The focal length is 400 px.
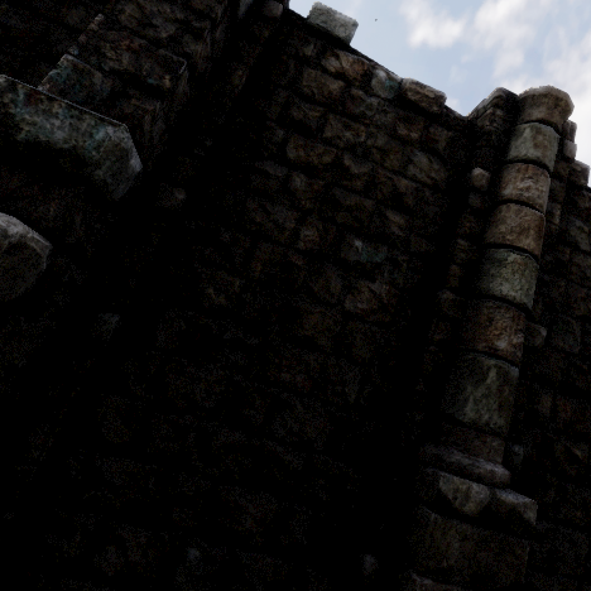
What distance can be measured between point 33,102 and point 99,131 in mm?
419

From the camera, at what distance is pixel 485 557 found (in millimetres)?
3563

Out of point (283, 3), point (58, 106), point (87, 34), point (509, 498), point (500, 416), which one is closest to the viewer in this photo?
point (58, 106)

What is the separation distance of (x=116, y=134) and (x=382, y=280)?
307 cm

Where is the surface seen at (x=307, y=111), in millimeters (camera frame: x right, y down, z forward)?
(151, -2252, 4750)

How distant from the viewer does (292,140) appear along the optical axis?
465 cm

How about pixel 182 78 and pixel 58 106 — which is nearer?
pixel 58 106

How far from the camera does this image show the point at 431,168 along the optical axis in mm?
4984

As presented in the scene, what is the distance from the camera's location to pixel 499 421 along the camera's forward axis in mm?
3969

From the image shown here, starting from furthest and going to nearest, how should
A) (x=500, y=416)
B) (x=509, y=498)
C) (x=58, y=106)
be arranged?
(x=500, y=416)
(x=509, y=498)
(x=58, y=106)

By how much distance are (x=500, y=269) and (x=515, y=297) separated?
0.33 meters

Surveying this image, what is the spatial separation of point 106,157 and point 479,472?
3.99 m

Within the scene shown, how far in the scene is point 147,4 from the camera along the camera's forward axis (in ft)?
10.9

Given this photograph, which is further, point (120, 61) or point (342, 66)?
point (342, 66)

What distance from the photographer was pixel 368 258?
15.2 feet

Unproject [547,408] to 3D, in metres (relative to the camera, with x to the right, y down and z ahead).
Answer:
(3.00, 1.33, 4.79)

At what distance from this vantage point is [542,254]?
477 centimetres

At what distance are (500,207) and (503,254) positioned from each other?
64cm

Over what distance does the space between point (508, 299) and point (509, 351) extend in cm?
54

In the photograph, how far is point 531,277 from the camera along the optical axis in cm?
433

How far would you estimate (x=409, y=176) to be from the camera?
490 cm

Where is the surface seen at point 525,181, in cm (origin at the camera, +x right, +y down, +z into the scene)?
(276, -137, 457)
